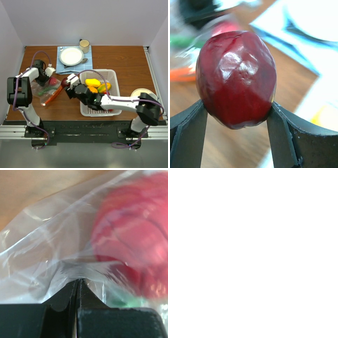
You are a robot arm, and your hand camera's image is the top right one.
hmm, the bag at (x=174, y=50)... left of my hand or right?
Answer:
left
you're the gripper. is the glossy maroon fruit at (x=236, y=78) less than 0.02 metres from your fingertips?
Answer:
nope
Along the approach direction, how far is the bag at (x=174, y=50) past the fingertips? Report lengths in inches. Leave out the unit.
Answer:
8.3
